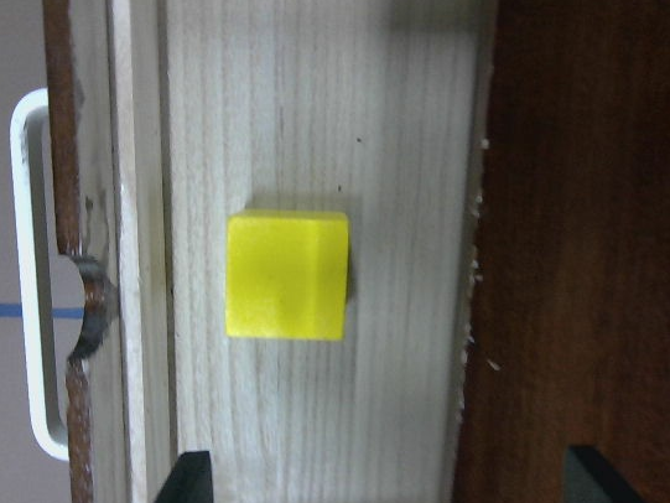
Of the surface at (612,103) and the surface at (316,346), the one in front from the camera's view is the surface at (612,103).
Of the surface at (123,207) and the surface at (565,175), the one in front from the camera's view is the surface at (565,175).
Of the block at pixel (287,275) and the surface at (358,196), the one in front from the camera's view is the block at pixel (287,275).
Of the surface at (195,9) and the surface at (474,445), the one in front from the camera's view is the surface at (474,445).
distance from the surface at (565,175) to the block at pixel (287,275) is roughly 11.0cm
